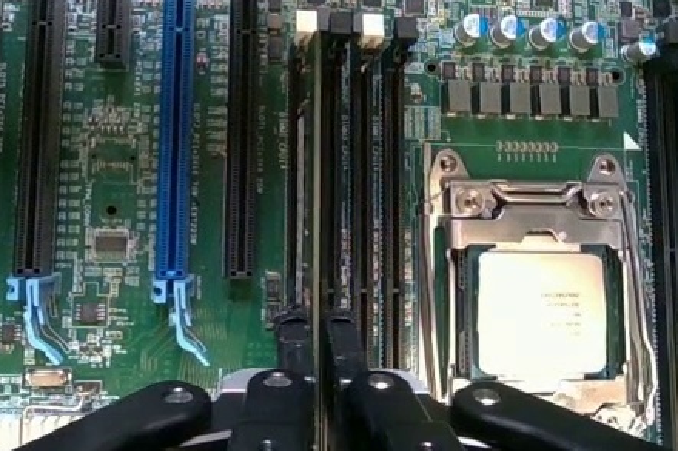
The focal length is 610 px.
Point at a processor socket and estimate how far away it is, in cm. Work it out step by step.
Location: (544, 313)
Edge pixels: (421, 288), (643, 292)
Apparent size = sqrt((643 - 421)^2 + (292 - 288)^2) = 222 px
Physical size: about 7.5 cm
Depth = focal length * physical size / apparent size = 610 * 7.5 / 222 = 20.6 cm
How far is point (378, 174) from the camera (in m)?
0.195
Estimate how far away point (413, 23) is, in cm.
18.3
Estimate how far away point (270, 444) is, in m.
0.087
